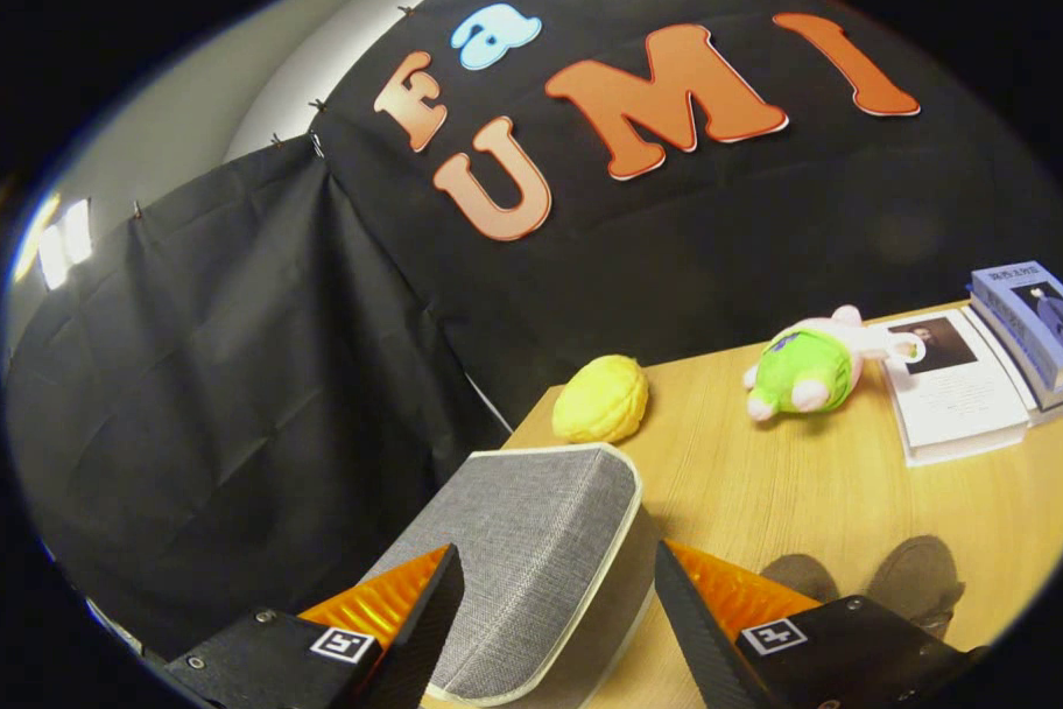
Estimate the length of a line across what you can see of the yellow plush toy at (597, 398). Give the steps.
Real span ~ 14.3 cm
Endpoints: (557, 397), (648, 401)
Span in the image = sqrt((648 - 557)**2 + (401 - 397)**2) = 91 px
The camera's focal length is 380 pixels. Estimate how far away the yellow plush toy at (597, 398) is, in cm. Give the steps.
Depth = focal length * real span / span in the image = 380 * 14.3 / 91 = 59.7 cm
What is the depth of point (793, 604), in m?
0.081
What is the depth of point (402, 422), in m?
0.986
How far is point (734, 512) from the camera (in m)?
0.356
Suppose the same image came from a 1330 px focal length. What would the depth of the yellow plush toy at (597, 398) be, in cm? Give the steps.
Depth = focal length * real span / span in the image = 1330 * 14.3 / 91 = 209.0 cm
